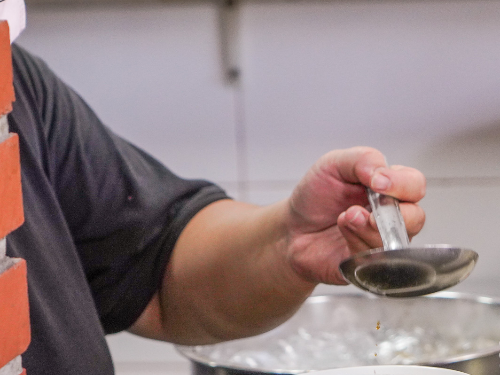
- the metal ladle located at (404, 259) depth estimate: 930 mm
- the stainless steel pot located at (373, 331) range from camera: 1206 mm
- depth of pixel (47, 132): 1079 mm
- estimated depth of the gray t-shirt located at (86, 235): 1135 mm
- farther target (pixel (80, 327), pixel (197, 299)): Pixel (197, 299)
- camera range to pixel (269, 300): 1155 mm
